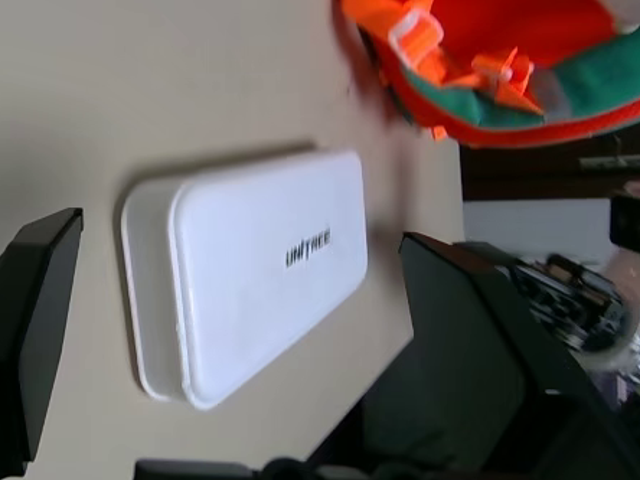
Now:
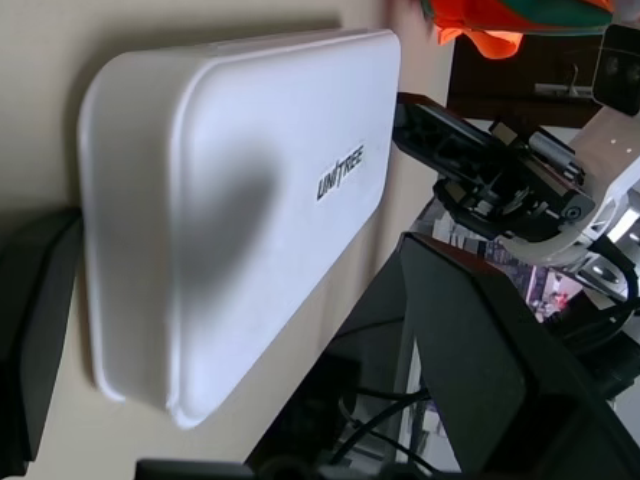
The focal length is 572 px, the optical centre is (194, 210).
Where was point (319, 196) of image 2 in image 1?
[288, 264]
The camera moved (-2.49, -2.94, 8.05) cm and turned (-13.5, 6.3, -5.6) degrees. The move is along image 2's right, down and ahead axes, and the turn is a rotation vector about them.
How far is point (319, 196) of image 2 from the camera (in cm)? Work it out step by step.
Match in image 1: (288, 264)
Lens distortion: small
Without the rotation = (288, 264) rotated by (13.5, -6.3, 5.6) degrees = (225, 135)
Parallax in x = 225 - 319 = -94 px
Pixels from centre = 225 - 194 = 31 px
Depth = (focal length × move right - pixels from centre × move ahead) / parallax = (572 × (-2.49) - 31 × 8.05) / (-94) = (-1424.28 - 249.55) / (-94) = -1673.83 / (-94) = 17.8 cm
